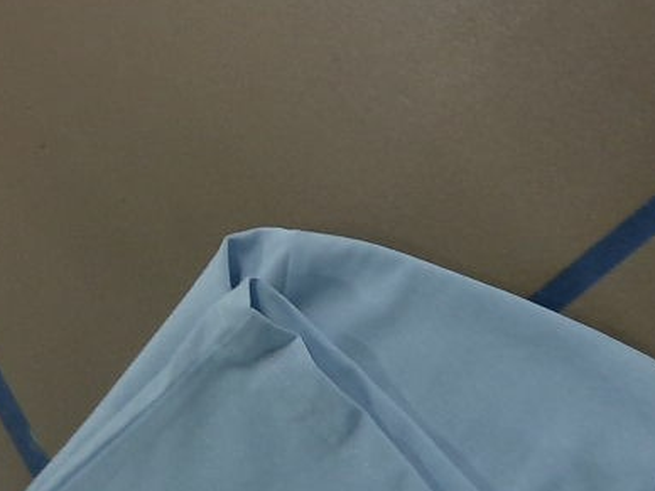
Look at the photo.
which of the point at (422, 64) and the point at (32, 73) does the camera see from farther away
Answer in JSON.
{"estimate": "point at (32, 73)"}
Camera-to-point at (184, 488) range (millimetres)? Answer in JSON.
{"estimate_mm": 278}
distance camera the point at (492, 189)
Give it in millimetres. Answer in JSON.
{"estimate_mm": 267}
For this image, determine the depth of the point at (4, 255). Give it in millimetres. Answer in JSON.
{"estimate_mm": 318}
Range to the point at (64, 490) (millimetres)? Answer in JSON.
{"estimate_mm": 292}
